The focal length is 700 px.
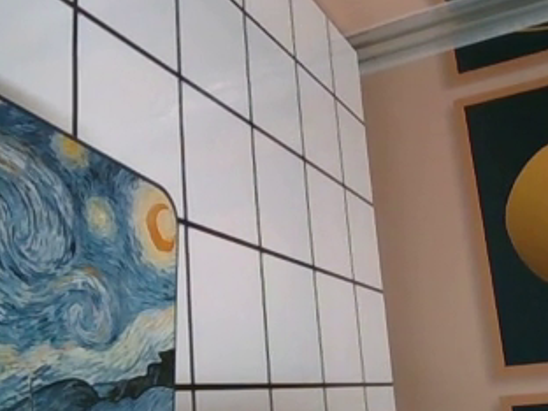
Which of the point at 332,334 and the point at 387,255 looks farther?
the point at 387,255

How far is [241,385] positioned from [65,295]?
0.257 m

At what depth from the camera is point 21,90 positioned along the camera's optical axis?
32.4 cm

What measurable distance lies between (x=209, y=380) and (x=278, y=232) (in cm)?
16.2

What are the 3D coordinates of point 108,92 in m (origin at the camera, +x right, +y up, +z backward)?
(-0.092, 0.063, -0.386)

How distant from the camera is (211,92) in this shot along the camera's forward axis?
0.497m

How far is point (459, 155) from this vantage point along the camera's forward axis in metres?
0.832

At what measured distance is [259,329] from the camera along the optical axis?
0.493 meters

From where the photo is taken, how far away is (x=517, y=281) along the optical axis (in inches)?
30.29

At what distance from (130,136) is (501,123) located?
0.549 metres

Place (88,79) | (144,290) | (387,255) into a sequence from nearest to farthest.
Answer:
1. (144,290)
2. (88,79)
3. (387,255)

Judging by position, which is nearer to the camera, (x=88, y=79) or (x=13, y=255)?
(x=13, y=255)

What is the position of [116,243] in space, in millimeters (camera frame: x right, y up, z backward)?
(-56, -14, -245)

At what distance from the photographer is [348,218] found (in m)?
0.716

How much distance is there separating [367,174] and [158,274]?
0.563 m

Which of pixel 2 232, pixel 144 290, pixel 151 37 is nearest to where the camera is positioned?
pixel 2 232

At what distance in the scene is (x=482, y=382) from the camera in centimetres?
75.9

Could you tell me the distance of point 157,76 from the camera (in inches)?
17.12

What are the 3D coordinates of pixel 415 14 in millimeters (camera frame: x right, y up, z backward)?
(172, 232, -860)

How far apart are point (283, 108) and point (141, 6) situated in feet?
0.673

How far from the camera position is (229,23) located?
544mm

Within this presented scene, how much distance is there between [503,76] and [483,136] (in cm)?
7.5

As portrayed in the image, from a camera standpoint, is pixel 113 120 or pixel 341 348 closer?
pixel 113 120
